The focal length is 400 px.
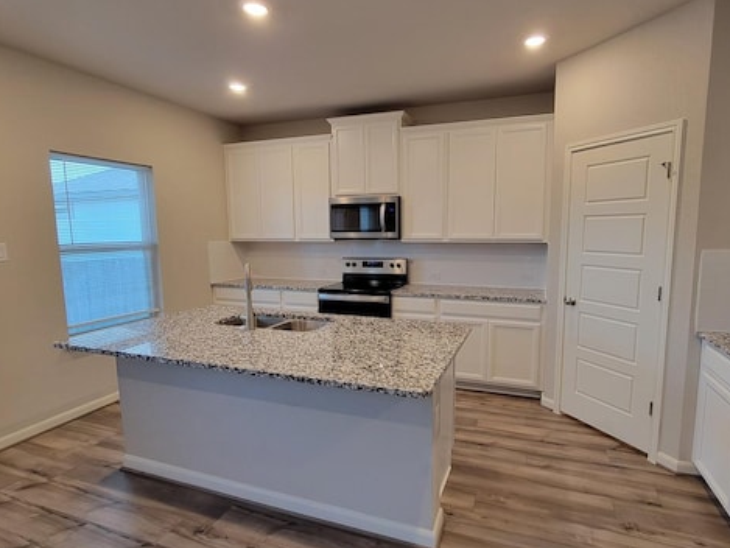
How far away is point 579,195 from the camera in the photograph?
281cm

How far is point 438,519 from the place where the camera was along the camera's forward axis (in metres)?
1.91

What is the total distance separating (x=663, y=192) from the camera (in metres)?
2.26

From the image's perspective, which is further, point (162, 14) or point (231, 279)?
point (231, 279)

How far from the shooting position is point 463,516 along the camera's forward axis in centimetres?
204

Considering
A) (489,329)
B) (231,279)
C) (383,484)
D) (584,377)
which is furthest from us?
(231,279)

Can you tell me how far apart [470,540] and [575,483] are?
811 millimetres

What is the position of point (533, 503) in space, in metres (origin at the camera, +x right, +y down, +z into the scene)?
(0.90, 1.22, 2.10)

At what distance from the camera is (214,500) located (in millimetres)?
2286

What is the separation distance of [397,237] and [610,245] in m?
1.90

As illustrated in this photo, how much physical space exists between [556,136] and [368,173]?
1.75 metres

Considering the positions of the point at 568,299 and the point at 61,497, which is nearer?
the point at 61,497

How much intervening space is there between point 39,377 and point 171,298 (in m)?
1.21

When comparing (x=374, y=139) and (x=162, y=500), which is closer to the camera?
(x=162, y=500)

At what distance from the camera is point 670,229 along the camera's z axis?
223 centimetres

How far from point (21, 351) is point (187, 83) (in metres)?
2.37

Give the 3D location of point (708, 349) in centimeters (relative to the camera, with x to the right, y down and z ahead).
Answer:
(190, 41, 210)

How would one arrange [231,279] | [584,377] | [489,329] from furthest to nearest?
[231,279], [489,329], [584,377]

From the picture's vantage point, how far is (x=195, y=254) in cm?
437

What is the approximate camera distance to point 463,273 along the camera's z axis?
4062 mm

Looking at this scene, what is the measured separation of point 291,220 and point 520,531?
3.52 meters

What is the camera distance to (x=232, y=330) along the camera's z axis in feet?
7.92

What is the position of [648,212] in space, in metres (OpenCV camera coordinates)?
(1.75, -0.38, 2.36)
